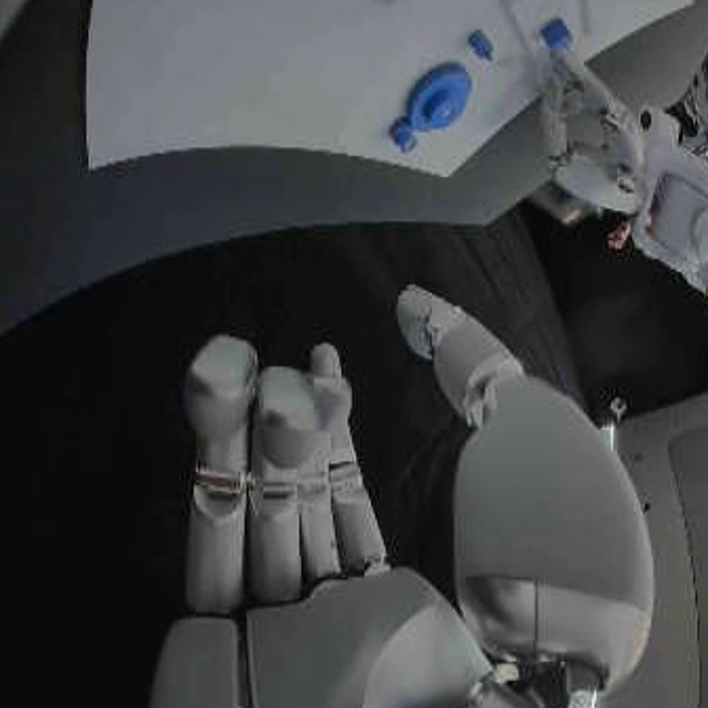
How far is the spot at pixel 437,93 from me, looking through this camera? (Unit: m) 0.194 m.
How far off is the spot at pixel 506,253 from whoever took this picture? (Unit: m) 1.738 m.
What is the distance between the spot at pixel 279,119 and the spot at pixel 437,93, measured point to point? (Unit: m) 0.123 m.
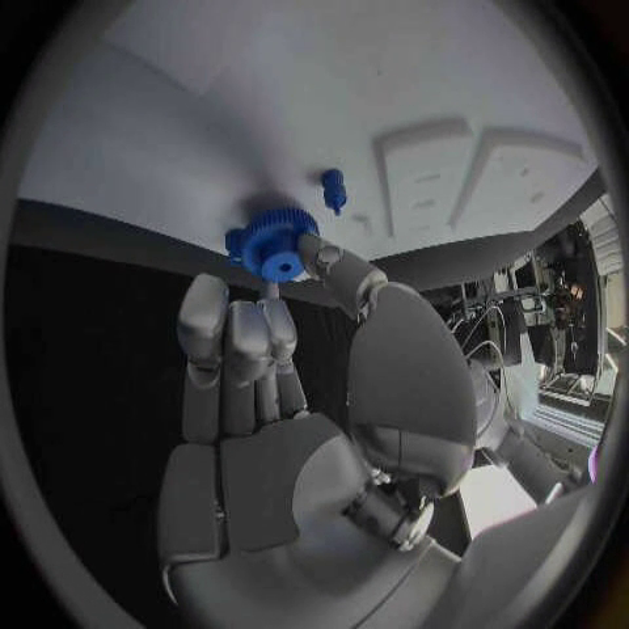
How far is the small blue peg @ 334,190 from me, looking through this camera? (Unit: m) 0.091 m.
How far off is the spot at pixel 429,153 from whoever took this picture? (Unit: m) 0.067 m.
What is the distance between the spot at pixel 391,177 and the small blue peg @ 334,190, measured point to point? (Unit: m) 0.035 m.
